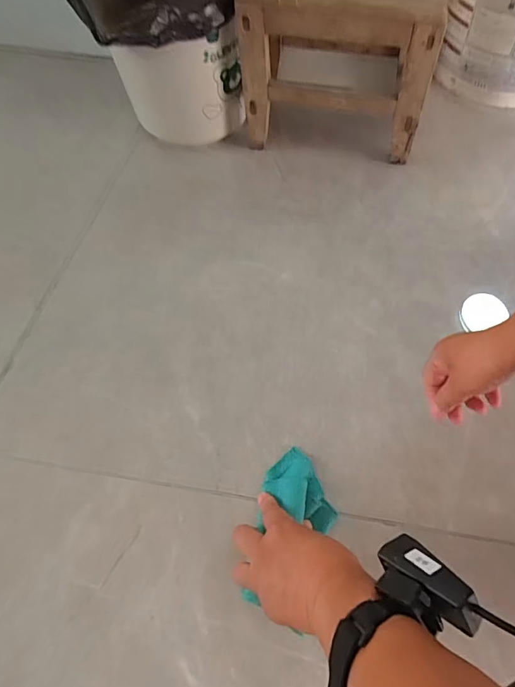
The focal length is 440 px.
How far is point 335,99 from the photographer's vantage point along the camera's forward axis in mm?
639

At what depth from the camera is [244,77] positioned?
64.8 cm

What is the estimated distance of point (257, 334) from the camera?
1.915ft

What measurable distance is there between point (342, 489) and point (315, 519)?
44 millimetres

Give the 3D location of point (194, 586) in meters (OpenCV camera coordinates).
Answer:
(-0.058, 0.237, 0.451)

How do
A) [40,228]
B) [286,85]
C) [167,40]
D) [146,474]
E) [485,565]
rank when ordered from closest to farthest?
[485,565]
[146,474]
[167,40]
[286,85]
[40,228]

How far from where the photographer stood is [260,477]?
0.496 m

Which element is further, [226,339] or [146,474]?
[226,339]

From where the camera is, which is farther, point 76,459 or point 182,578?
point 76,459

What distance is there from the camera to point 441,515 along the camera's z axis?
1.504 feet

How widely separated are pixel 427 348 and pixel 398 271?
0.135m

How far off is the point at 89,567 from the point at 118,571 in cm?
3.0

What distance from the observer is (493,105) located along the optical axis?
77.0 cm

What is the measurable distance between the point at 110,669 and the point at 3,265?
537 millimetres

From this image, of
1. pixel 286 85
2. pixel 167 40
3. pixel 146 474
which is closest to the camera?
pixel 146 474

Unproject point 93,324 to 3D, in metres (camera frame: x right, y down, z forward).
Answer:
(-0.210, -0.026, 0.601)

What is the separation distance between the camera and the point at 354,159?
2.396ft

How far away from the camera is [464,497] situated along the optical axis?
0.464 meters

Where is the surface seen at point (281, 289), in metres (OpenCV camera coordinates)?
(0.037, -0.078, 0.616)

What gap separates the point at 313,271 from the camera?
2.066ft

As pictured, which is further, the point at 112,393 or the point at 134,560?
the point at 112,393

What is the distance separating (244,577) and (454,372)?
0.265m

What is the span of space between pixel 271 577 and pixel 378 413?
0.751ft
